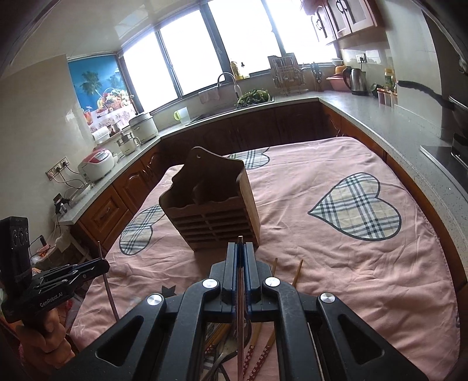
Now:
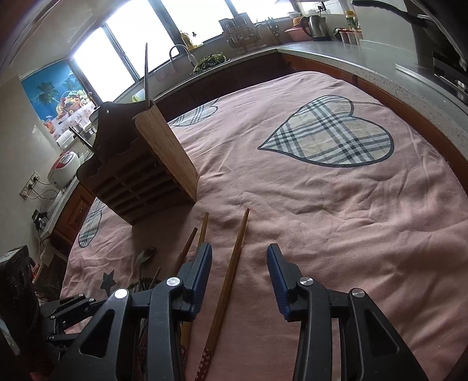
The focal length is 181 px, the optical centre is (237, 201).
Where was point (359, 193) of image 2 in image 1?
[370, 259]
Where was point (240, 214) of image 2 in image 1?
[296, 262]
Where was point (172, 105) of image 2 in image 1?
[213, 132]
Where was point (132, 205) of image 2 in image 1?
[205, 238]
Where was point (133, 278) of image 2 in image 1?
hidden
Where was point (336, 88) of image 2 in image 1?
[370, 165]
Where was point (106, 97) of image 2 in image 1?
[146, 105]
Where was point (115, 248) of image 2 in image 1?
[176, 267]
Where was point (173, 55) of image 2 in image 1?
[220, 81]
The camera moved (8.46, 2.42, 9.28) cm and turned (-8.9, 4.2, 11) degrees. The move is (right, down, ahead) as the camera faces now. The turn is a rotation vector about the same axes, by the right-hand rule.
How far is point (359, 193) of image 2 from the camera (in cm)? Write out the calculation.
Same point in image 1: (370, 259)
Lens distortion: too large to triangulate
Estimated depth ≈ 14.9 cm
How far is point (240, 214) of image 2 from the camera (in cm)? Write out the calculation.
Same point in image 1: (296, 262)
Lens distortion: too large to triangulate
Estimated depth ≈ 19.7 cm
